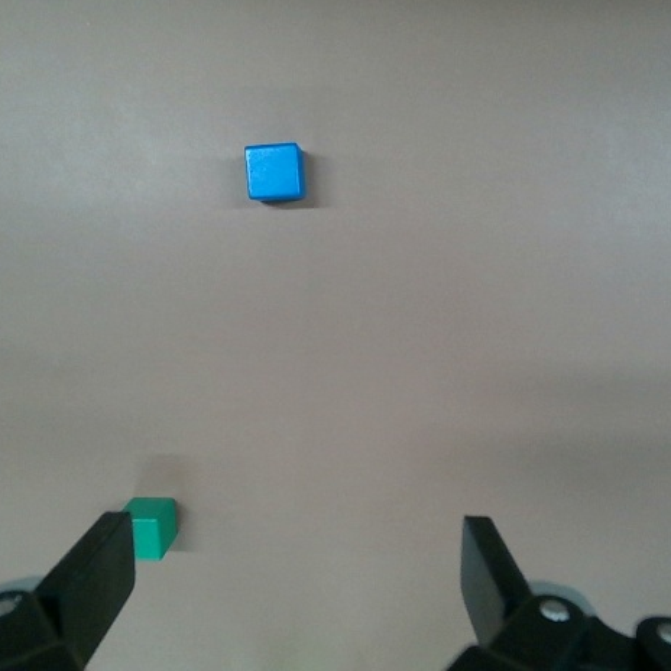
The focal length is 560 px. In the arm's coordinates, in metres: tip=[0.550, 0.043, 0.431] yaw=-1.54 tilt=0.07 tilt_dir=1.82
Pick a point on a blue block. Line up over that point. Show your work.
Blue block: pixel (274, 165)
Going straight down, the gripper lands at: (353, 329)
Offset right in the picture ≈ -0.071 m
Offset up in the picture ≈ 0.163 m
Picture right, in the arm's axes = (cos(yaw), sin(yaw)) = (cos(-1.54), sin(-1.54)) = (0.031, -1.000)
Picture up, in the arm's axes = (-sin(yaw), cos(yaw)) = (1.000, 0.031)
Move = offset right · picture right + offset up · picture up = -0.071 · (0.031, -1.000) + 0.163 · (1.000, 0.031) = (0.161, 0.076) m
New position = tip + move = (0.550, 0.043) + (0.161, 0.076) = (0.711, 0.119) m
Distance to move = √(0.161² + 0.076²) = 0.178 m
Lined up to begin with (within 0.02 m)? 0.178 ≥ 0.02, so no
